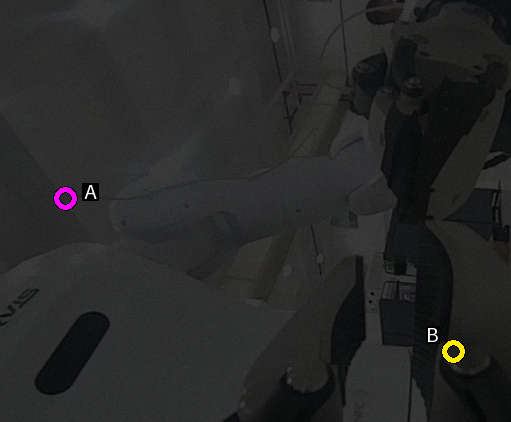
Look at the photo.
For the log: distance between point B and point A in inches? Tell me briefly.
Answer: Roughly 206.8 in in a straight line.
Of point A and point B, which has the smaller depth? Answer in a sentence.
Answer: Point B is closest.
